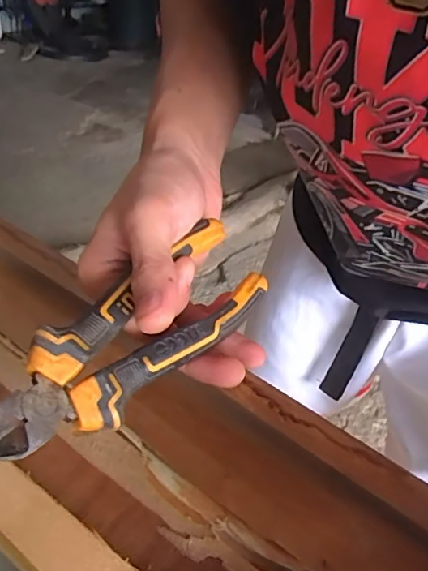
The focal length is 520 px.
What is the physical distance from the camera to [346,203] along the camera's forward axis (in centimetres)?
27.0

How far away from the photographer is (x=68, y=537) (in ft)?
0.590

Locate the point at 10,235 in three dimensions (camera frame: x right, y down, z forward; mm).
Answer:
(-133, -32, 342)

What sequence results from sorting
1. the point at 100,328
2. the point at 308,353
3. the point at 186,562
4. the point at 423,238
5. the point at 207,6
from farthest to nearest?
the point at 308,353
the point at 207,6
the point at 423,238
the point at 100,328
the point at 186,562

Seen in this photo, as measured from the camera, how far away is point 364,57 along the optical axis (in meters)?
0.199

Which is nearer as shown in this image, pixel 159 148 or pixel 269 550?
pixel 269 550

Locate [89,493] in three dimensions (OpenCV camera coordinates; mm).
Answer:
(-51, 86, 206)

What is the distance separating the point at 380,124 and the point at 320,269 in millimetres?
274

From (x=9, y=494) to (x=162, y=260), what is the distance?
11.0 cm

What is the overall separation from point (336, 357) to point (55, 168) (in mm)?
2043

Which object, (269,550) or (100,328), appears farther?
(100,328)

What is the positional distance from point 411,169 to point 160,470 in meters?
0.164

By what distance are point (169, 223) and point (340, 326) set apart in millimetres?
308

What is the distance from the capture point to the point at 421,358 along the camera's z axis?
1.476 ft

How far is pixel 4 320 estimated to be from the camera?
0.956 ft

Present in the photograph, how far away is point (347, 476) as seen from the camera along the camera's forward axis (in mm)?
221

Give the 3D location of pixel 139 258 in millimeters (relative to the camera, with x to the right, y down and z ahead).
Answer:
(-31, -11, 219)

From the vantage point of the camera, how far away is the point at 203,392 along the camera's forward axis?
0.256 m

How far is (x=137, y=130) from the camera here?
2.642 meters

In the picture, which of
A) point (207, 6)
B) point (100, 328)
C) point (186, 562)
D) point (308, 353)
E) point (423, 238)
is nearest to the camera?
point (186, 562)

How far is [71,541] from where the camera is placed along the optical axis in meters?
0.179

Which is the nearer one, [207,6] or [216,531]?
[216,531]

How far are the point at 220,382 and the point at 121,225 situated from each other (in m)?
0.084
